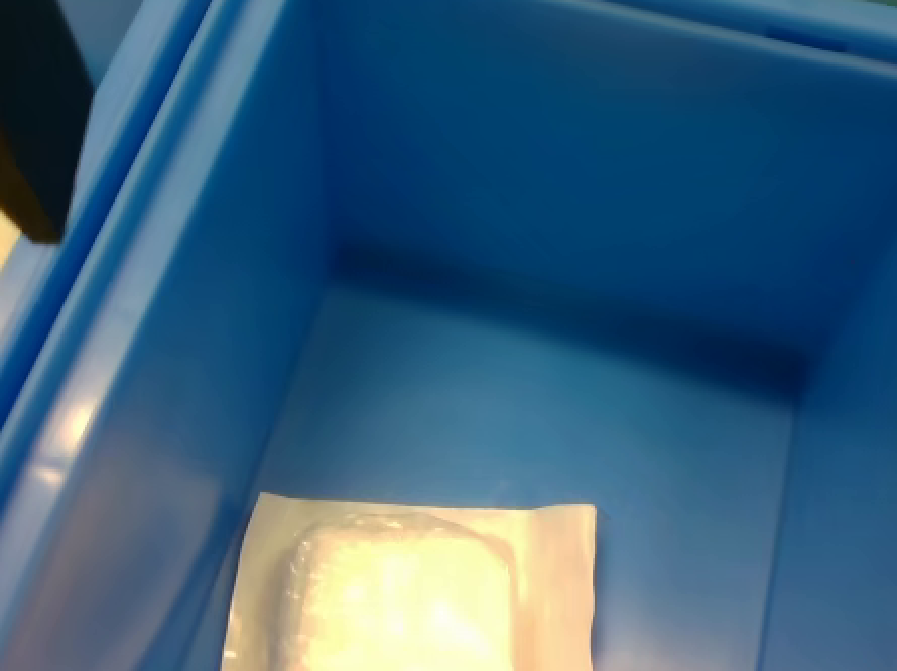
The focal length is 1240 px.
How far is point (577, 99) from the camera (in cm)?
26.8
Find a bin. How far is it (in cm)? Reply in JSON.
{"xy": [500, 216], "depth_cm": 31.6}
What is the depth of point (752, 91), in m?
0.252
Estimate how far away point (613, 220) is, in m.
0.305
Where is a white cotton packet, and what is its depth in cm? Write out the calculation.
Position in the image: (394, 609)
Edge pixels: (232, 604), (593, 604)
Size in the image = 593 - 232 = 361 px
True size ~ 8.7 cm
Depth = focal length * true size / size in the image = 1240 * 8.7 / 361 = 29.9 cm
